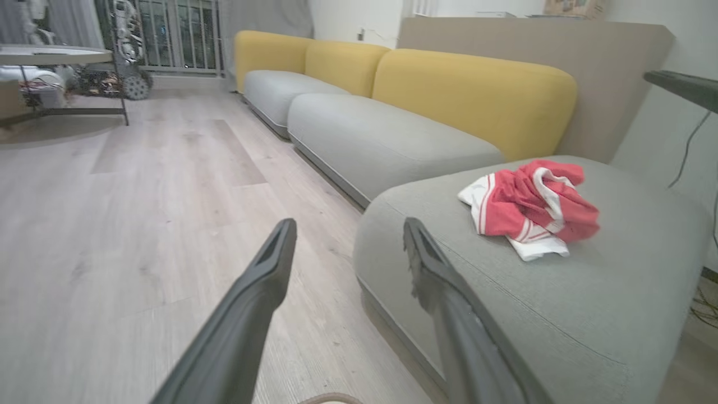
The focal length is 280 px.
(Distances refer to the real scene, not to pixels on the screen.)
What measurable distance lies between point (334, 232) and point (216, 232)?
0.419m

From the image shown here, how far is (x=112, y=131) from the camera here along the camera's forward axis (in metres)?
1.700

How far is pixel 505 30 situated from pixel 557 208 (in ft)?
4.538

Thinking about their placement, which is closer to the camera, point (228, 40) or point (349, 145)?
point (349, 145)

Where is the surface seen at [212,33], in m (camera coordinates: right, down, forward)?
(-1.724, -1.916, 3.246)

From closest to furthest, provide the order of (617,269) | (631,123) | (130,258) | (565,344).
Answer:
1. (565,344)
2. (617,269)
3. (130,258)
4. (631,123)

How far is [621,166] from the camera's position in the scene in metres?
1.196

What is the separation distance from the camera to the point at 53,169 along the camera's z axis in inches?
47.51

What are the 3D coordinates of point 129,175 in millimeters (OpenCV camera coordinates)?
(-1044, -77, 1237)

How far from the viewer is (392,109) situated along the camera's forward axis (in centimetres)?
145.5

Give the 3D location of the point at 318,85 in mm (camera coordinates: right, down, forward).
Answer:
(-279, -798, 2035)

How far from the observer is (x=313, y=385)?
56.5 cm

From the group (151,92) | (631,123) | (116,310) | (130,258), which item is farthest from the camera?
(151,92)

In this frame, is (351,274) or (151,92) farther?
(151,92)

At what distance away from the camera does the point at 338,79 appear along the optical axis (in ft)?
7.533

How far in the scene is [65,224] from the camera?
0.895m

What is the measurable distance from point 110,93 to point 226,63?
124.6 cm

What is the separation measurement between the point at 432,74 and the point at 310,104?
0.691 metres

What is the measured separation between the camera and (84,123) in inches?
70.57

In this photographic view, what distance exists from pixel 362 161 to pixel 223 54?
308.1 centimetres

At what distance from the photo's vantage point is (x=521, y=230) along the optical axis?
0.455 m

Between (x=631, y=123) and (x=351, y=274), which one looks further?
(x=631, y=123)

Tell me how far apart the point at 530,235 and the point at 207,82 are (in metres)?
3.835
